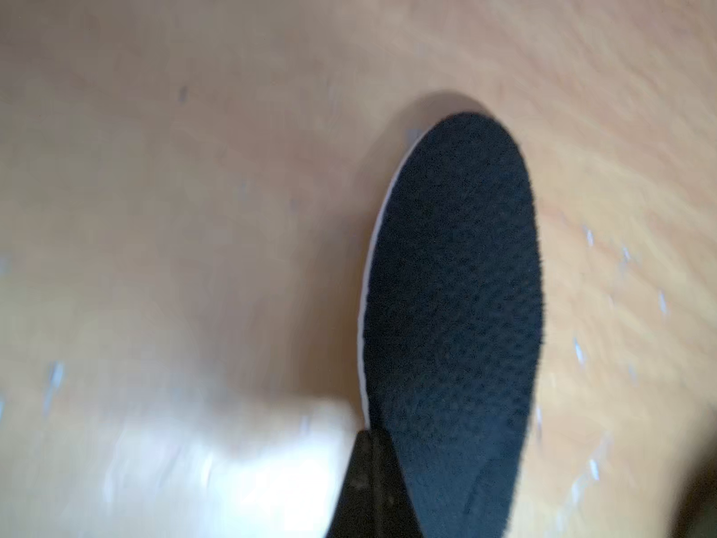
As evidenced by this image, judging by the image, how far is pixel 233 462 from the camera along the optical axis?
0.102m

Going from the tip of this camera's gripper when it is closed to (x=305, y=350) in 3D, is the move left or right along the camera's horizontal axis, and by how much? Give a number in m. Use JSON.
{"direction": "left", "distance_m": 0.020}

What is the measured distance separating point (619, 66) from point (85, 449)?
0.773ft

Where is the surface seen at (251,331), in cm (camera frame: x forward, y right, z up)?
(10.1, -3.5, -2.0)

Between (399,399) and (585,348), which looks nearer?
(399,399)

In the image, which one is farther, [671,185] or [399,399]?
[671,185]

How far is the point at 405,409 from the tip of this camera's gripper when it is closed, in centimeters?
1.9

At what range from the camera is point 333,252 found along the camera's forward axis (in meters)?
0.104

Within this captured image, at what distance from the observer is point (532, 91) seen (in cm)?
11.7

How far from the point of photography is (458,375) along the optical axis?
11.0 cm

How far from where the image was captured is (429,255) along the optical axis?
105 mm

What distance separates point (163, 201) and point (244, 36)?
54 millimetres

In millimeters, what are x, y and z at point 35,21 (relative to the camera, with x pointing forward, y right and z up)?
(84, -87, 63)

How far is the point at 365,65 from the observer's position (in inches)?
4.04

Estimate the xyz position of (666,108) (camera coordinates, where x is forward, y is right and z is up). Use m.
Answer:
(0.131, 0.137, 0.067)

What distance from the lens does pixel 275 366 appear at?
10.3cm

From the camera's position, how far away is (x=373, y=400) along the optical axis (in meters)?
0.104

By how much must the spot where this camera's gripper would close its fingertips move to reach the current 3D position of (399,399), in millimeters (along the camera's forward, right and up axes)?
(10, 12, 8)

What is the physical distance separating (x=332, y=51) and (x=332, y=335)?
3.52 inches

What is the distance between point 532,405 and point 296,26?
160 millimetres

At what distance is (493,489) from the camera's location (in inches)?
4.80

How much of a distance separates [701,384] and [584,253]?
10.1 centimetres

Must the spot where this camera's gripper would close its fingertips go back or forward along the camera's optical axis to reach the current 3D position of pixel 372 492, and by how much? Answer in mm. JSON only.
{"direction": "back", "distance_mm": 27}

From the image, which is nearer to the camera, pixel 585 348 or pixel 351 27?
pixel 351 27

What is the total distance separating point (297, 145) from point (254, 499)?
0.115m
